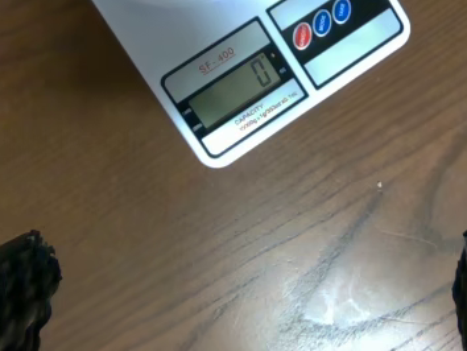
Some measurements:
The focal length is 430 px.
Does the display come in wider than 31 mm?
no
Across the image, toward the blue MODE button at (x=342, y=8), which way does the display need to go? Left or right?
right
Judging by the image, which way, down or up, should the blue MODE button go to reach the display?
down
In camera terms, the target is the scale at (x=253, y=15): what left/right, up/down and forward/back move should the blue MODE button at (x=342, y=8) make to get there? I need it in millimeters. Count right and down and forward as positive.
(-52, +6, -7)
